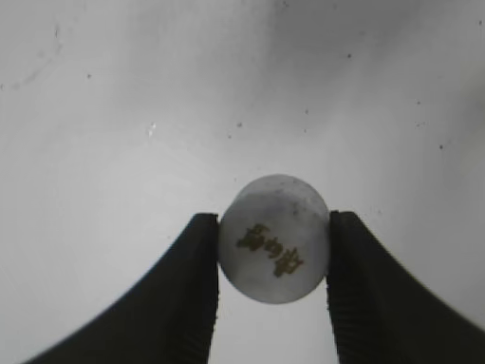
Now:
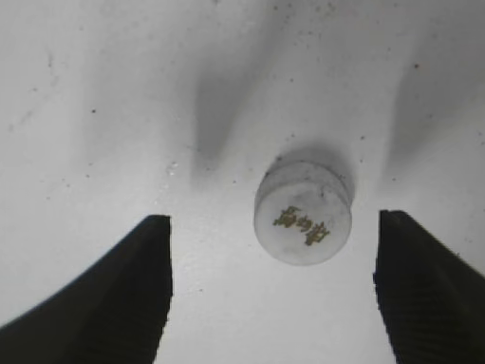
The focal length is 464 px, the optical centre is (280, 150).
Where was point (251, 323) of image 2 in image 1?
hidden
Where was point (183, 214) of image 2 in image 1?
[158, 168]
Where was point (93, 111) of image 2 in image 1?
[89, 76]
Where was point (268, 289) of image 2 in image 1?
hidden
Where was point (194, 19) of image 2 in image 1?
[178, 6]
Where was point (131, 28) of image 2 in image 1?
[127, 10]
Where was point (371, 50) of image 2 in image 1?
[318, 41]
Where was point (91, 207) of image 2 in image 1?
[80, 159]
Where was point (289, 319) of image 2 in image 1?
hidden
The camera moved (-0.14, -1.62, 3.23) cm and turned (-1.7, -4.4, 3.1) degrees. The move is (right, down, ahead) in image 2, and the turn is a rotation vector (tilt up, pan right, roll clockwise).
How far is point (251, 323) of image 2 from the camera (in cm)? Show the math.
Match in image 1: hidden, so can't triangulate
Estimated depth ~ 16.0 cm
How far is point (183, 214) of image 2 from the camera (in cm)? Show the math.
Match in image 1: (158, 168)
Lens distortion: small
Corrected for the turn = (158, 168) rotated by (1.7, 4.4, -3.1) degrees = (196, 160)
Disparity in y = 160 - 214 = -54 px
Pixels from centre = 160 - 150 = 10 px
Depth = (focal length * move down - pixels from centre * move ahead) / disparity = (464 * (-1.62) - 10 * 3.23) / (-54) = (-751.68 - 32.3) / (-54) = -783.98 / (-54) = 14.5 cm
